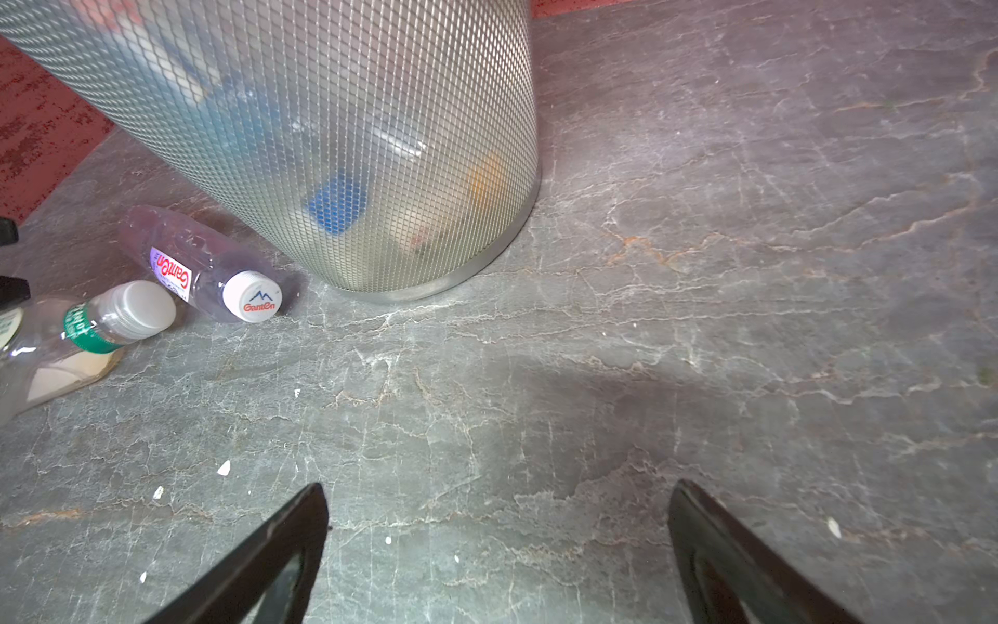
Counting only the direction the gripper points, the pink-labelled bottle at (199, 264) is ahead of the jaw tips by 17.3 centimeters.
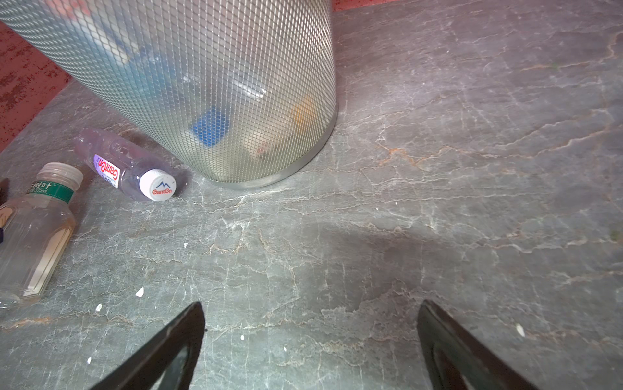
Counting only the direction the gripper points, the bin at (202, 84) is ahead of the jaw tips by 10.1 centimeters.
